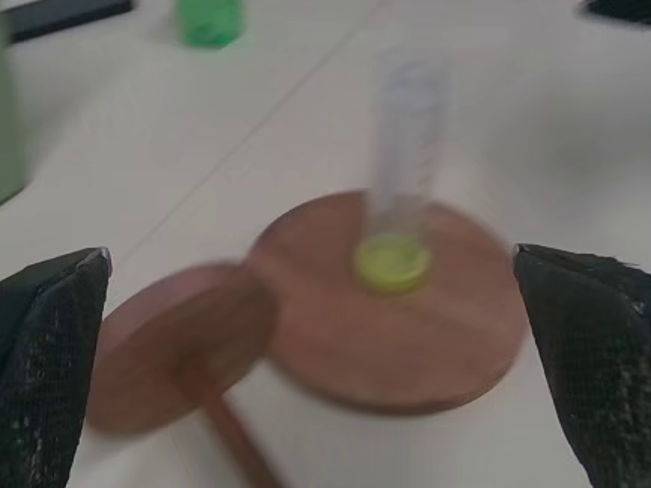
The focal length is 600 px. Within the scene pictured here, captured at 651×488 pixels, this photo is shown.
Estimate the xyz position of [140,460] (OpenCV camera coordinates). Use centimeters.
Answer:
(-8.2, 9.6, 26.0)

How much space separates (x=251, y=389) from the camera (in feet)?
0.937

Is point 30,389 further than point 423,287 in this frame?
No

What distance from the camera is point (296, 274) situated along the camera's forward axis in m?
0.324

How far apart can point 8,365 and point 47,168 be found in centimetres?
39.1

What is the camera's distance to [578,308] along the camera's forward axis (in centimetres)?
8.7

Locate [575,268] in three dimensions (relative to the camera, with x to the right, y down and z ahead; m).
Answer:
(0.036, 0.003, 0.089)

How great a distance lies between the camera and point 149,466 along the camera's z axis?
0.847 feet

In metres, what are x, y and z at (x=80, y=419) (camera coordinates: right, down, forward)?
(-0.035, 0.026, 0.084)

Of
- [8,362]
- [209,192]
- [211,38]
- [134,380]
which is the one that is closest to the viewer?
[8,362]

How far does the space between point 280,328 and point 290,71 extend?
0.907ft

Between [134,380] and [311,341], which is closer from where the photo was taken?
[134,380]

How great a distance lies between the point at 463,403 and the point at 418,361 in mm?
27

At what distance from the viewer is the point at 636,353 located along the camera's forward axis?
74mm

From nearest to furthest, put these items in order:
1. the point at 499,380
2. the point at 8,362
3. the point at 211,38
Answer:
the point at 8,362
the point at 499,380
the point at 211,38

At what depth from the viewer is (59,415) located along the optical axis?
7.5 cm

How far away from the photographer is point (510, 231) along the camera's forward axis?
364 millimetres

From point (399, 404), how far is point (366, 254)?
0.260 ft

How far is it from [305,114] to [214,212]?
4.89 inches

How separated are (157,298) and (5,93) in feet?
0.686

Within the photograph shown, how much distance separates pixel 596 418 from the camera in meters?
0.083

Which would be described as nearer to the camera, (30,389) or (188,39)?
(30,389)

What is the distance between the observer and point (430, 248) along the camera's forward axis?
1.116 feet
